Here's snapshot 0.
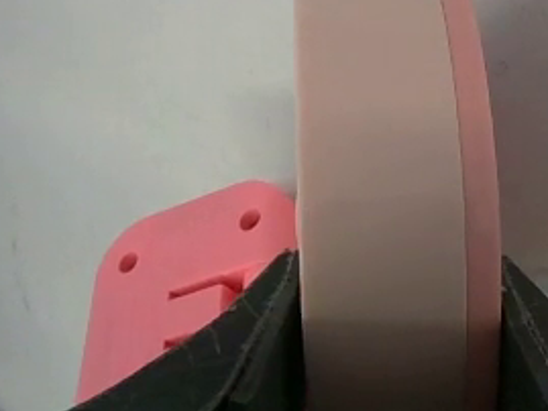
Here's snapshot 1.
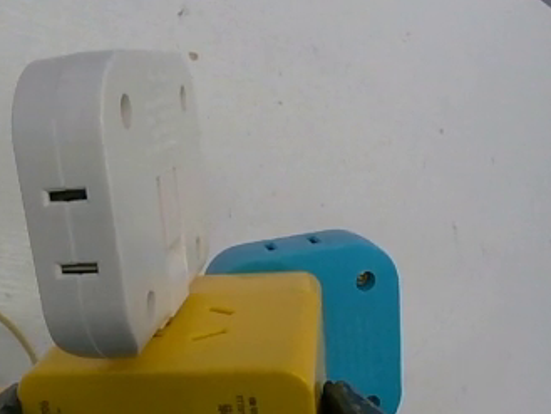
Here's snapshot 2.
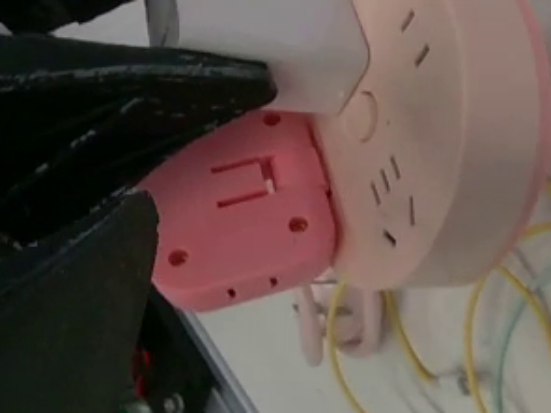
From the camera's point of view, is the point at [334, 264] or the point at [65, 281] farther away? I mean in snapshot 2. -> The point at [334, 264], by depth.
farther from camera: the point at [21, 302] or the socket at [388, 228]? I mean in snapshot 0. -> The point at [21, 302], by depth.
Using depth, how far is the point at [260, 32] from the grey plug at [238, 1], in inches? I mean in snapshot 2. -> They're about 0.5 in apart.
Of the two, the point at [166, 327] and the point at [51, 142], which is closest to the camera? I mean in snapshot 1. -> The point at [51, 142] sits closer.
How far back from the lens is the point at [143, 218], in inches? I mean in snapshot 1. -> It's roughly 4.8 in from the lens.
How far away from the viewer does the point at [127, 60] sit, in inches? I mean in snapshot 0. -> 12.1 in.
